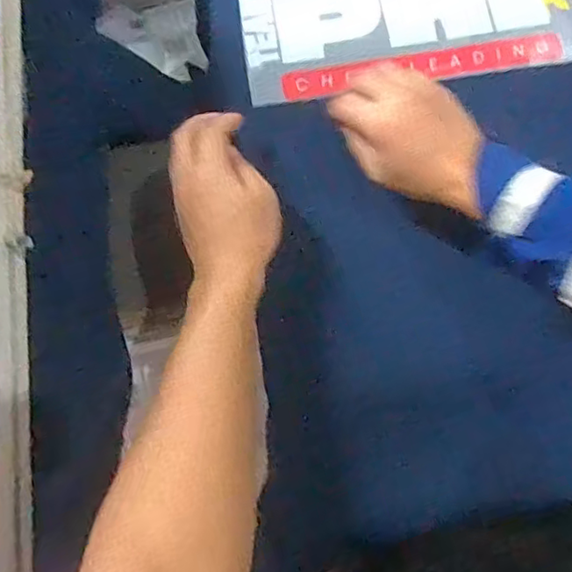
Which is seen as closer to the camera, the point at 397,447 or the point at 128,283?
the point at 397,447

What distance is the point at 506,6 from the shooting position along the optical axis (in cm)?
51.2

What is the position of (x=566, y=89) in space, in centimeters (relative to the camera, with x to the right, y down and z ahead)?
(26.3, -18.4, 49.8)

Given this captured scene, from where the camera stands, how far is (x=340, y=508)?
18.72 inches

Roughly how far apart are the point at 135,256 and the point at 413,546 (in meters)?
0.372

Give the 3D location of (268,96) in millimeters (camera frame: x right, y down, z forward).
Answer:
(-15, -174, 525)

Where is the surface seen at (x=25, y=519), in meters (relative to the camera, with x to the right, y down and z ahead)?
(-0.156, 0.141, 0.409)

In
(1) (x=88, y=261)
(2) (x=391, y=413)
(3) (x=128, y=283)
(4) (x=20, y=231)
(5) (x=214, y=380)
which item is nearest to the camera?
(5) (x=214, y=380)

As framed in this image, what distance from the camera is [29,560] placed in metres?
0.405

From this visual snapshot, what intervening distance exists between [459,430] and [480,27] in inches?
14.53

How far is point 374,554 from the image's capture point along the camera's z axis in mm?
467

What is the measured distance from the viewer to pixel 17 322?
0.426m

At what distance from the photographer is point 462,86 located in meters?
0.506

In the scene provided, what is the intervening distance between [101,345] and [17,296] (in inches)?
4.77

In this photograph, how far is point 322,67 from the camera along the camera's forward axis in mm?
528

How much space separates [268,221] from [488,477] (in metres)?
0.273

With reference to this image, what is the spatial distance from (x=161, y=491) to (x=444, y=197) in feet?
0.851

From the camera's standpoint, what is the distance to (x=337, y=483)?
1.576 feet

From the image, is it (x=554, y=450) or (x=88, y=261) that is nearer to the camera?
(x=554, y=450)

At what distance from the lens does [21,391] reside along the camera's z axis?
16.57 inches

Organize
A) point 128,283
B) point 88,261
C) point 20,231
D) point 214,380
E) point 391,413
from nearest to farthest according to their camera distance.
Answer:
point 214,380 → point 20,231 → point 391,413 → point 88,261 → point 128,283
